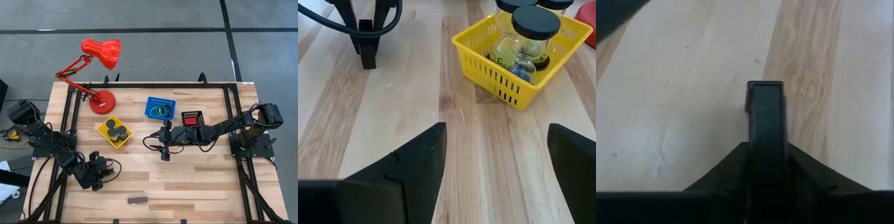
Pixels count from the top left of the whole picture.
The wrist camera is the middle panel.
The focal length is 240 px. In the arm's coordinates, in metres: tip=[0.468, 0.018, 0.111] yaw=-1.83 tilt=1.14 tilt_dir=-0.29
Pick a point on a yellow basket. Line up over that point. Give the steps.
Yellow basket: at (496, 75)
Where the gripper would land: (477, 220)
Error right in the image ~ 0.018 m
Error up in the image ~ 0.133 m
Image right, in the arm's axes = (cos(yaw), sin(yaw)) = (cos(-1.83), sin(-1.83)) = (-0.256, -0.967)
Image up, in the arm's axes = (-sin(yaw), cos(yaw)) = (0.967, -0.256)
Move = error right * image right + error up * image up = 0.018 * (-0.256, -0.967) + 0.133 * (0.967, -0.256) = (0.124, -0.051) m
New position = tip + move = (0.468, 0.018) + (0.124, -0.051) = (0.592, -0.033) m
Length of the move = sqrt(0.124**2 + (-0.051)**2) = 0.134 m
Lined up before the move (within 0.02 m)? 0.134 >= 0.02, so no
